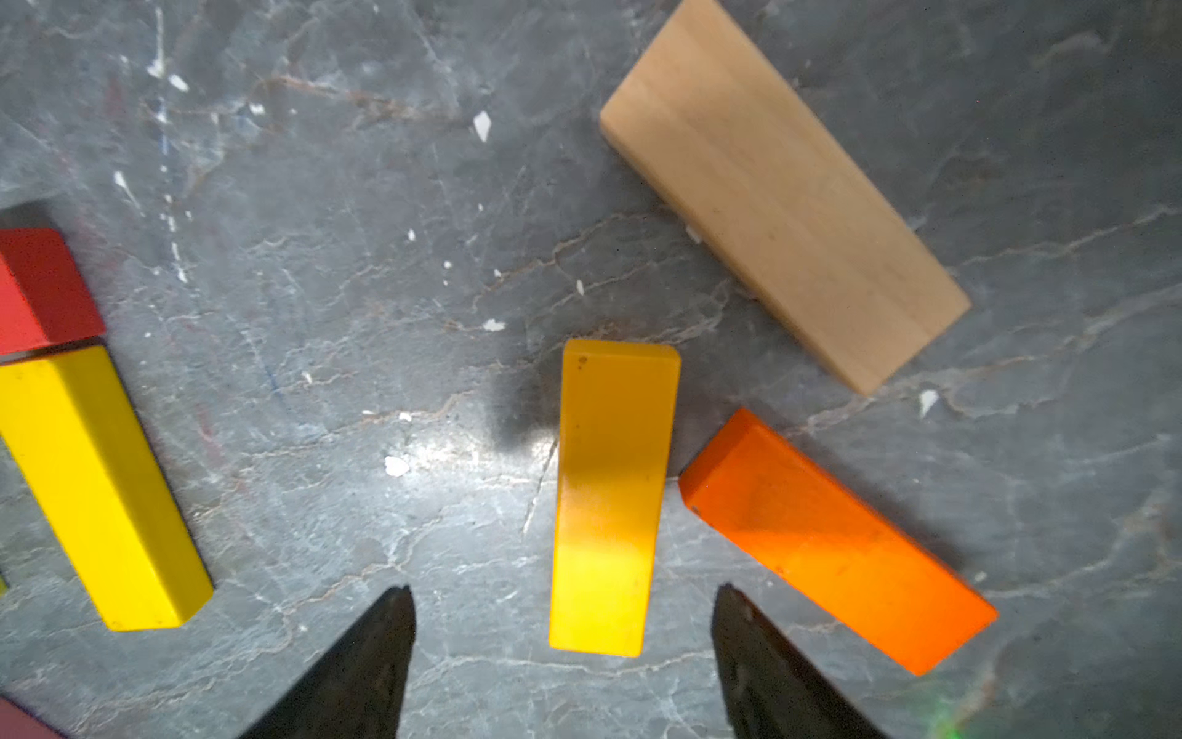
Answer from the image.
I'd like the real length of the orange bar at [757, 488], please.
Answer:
9.2 centimetres
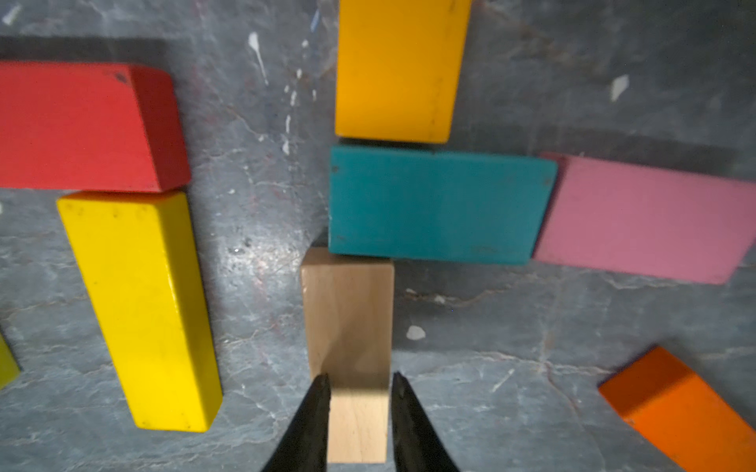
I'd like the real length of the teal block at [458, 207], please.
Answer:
6.0 centimetres
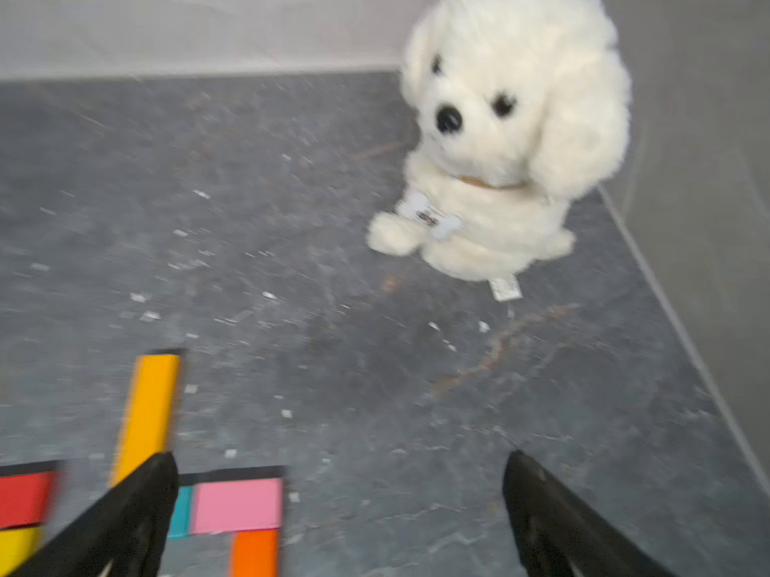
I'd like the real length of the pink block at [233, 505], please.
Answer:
6.3 centimetres
